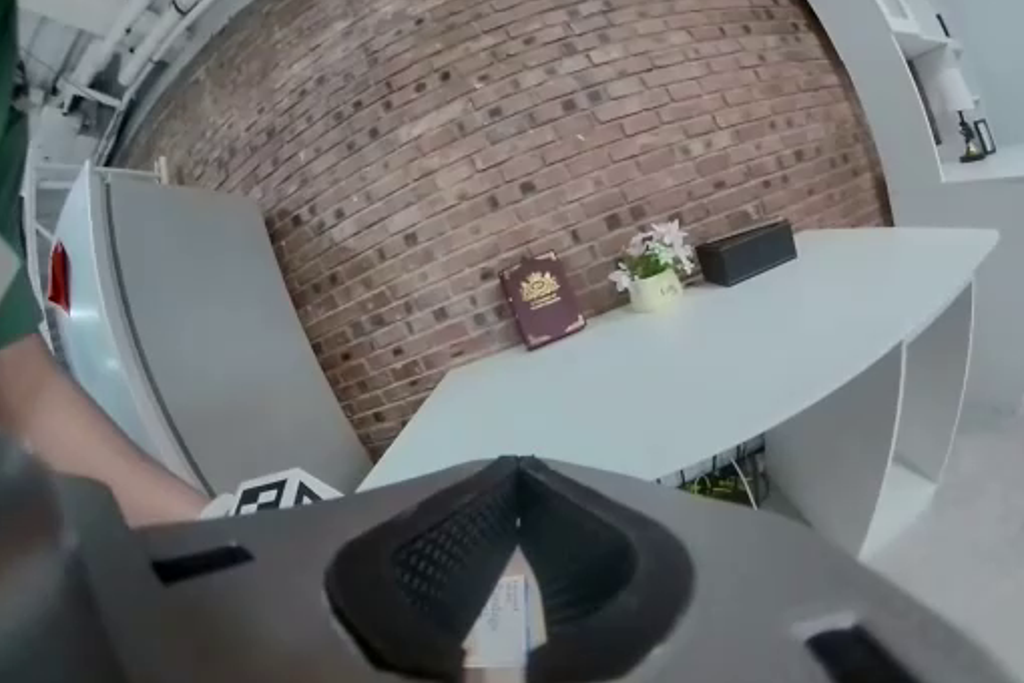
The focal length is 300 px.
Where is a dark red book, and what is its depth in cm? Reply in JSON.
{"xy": [539, 290], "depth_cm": 76.3}
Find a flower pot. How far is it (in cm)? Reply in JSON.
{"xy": [655, 294], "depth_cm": 65.8}
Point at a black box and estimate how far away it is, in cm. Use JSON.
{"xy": [735, 258], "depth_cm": 57.6}
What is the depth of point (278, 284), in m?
0.784
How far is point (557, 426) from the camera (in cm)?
39.1
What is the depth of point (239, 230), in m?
0.678
